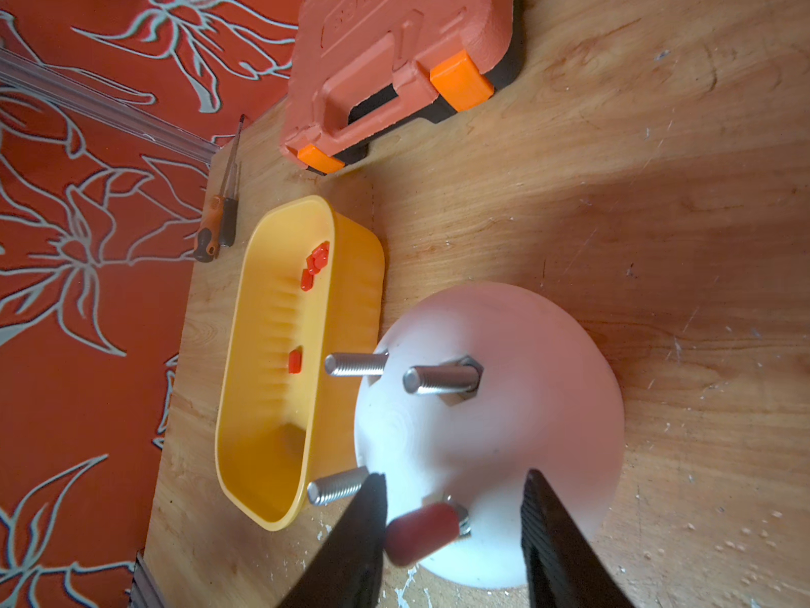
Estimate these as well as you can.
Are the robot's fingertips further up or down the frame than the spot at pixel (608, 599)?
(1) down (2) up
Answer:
2
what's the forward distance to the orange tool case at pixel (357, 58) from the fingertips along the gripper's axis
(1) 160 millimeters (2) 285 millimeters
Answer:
2
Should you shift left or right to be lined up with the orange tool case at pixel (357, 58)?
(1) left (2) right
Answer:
1
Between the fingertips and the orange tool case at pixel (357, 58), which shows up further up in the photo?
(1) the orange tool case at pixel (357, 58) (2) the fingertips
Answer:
1
